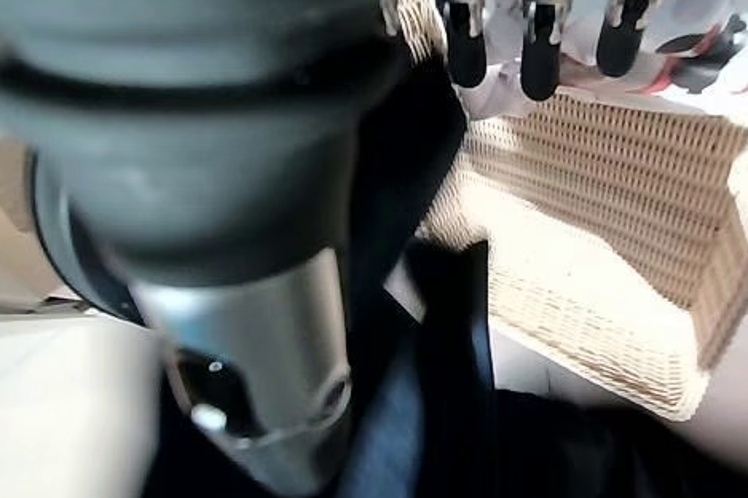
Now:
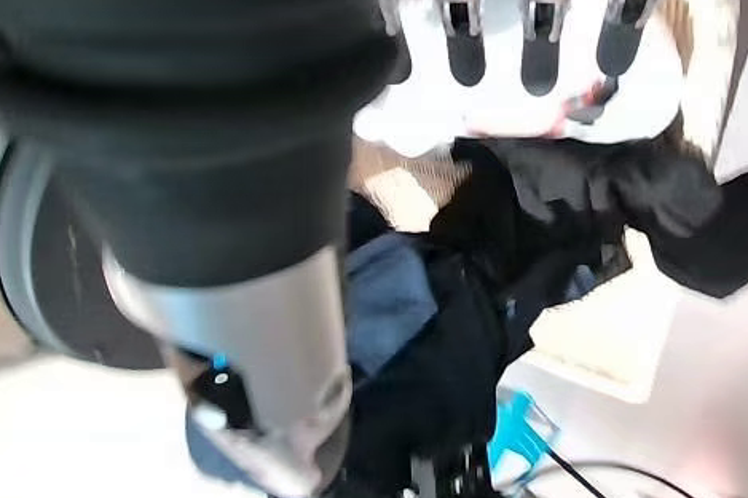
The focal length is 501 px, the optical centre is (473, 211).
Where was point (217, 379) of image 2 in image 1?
on the gripper
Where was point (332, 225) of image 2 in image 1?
on the gripper
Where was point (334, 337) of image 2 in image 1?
on the gripper
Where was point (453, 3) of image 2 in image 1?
on the gripper
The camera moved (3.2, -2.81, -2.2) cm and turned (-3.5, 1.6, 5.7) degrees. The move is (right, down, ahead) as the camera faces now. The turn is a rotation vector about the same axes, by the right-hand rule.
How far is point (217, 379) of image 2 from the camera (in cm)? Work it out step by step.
In image 1: it moves with the camera, so can't triangulate
Depth by eye ≈ 9.3 cm
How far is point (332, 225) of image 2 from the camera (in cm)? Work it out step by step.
In image 1: it moves with the camera, so can't triangulate
Depth by eye ≈ 8.1 cm
